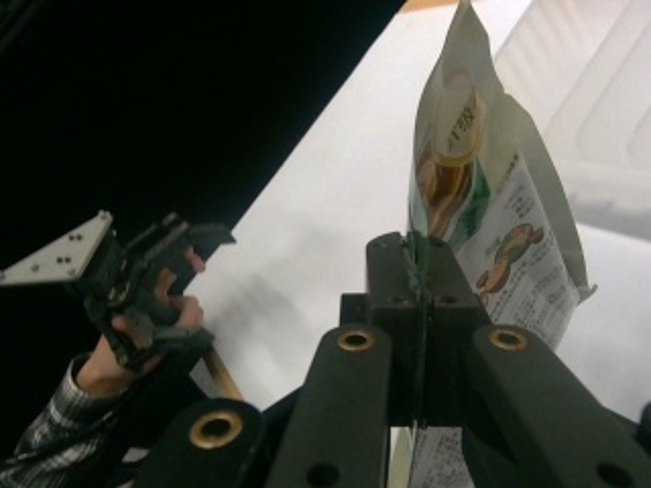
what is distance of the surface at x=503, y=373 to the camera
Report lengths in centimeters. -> approx. 6.1 cm
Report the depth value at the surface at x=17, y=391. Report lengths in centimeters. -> approx. 96.4 cm
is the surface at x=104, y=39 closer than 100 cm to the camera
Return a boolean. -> true
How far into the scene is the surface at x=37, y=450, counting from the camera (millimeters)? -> approx. 483 mm
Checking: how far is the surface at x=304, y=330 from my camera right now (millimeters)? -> approx. 413 mm
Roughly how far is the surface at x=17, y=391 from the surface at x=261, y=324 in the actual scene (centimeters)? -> approx. 78.5 cm
